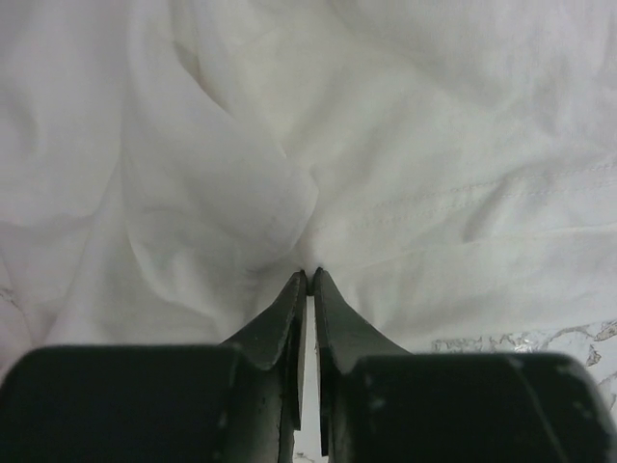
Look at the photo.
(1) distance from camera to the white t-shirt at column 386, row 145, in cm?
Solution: approximately 14.2 cm
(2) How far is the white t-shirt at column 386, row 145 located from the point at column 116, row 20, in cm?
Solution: approximately 10.4 cm
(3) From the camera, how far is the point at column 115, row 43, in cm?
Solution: approximately 13.1 cm
